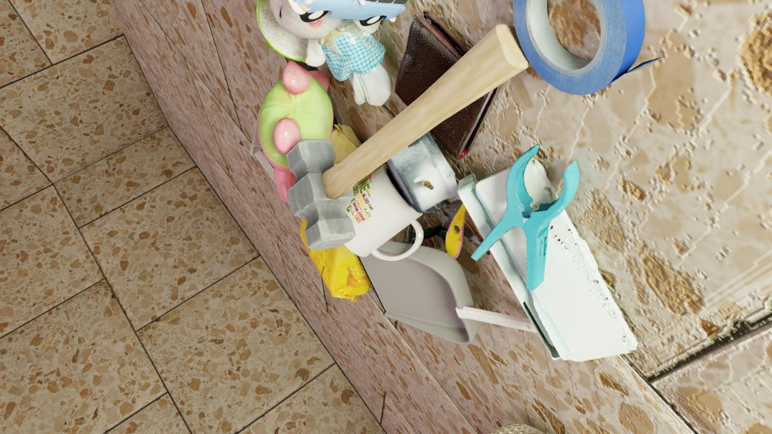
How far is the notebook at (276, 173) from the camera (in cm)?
99.0
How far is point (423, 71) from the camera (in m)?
0.50
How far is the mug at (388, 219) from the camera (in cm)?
66.1
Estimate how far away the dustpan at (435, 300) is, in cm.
70.3
